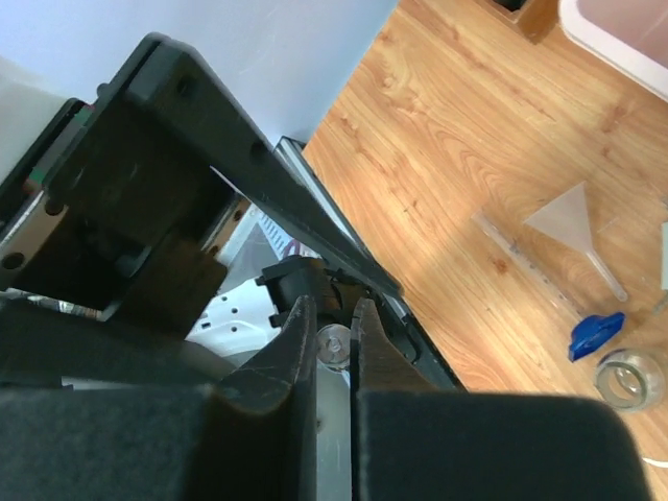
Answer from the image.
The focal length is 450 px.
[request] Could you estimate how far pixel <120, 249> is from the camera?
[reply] About 7 inches.
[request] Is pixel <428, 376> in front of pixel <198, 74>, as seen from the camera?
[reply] No.
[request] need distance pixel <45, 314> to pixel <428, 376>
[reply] About 17 inches.
